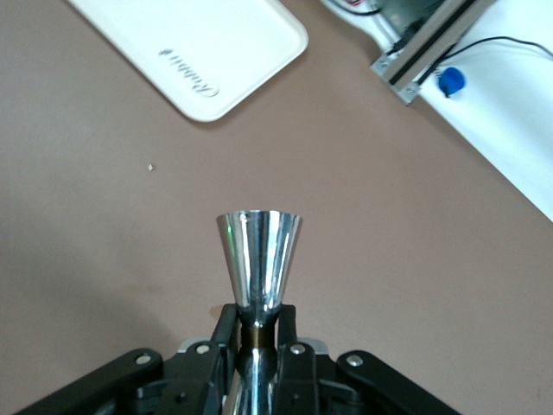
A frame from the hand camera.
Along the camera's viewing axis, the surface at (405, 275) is 17 inches out.
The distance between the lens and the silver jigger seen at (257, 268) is 5 inches.
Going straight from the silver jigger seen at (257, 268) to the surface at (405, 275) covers 14 inches.
